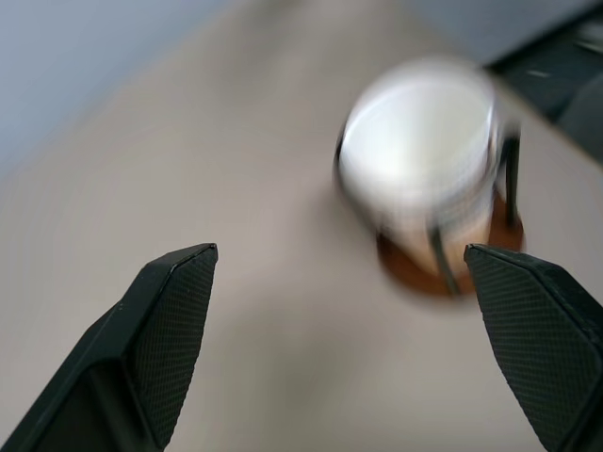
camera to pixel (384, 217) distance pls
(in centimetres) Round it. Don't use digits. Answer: twenty-one centimetres
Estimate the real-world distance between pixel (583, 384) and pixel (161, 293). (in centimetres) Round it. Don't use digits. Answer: seven centimetres
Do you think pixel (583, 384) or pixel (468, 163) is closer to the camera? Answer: pixel (583, 384)
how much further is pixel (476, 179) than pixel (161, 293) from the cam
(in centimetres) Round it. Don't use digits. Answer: eleven centimetres
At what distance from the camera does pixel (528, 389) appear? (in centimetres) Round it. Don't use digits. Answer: eight centimetres
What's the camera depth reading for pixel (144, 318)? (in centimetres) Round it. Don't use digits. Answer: six centimetres
